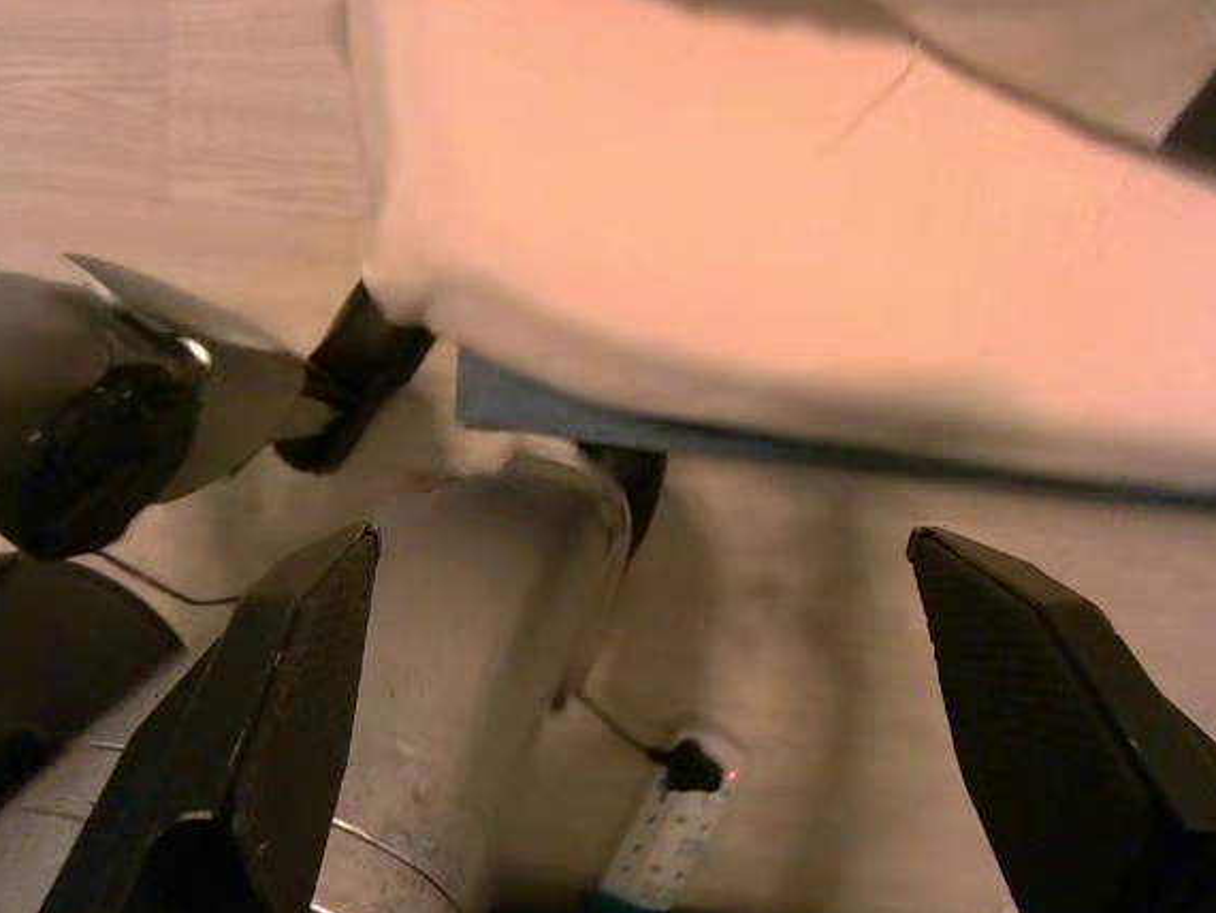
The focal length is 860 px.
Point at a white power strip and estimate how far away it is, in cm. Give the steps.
Location: (675, 822)
Endpoints: (640, 803), (708, 839)
Span in the image = sqrt((708 - 640)^2 + (839 - 803)^2) = 77 px
Actual span: about 6.0 cm
Depth = focal length * actual span / span in the image = 860 * 6.0 / 77 = 67.0 cm
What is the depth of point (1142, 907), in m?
0.068
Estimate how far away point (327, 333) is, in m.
0.590
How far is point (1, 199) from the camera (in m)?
0.602
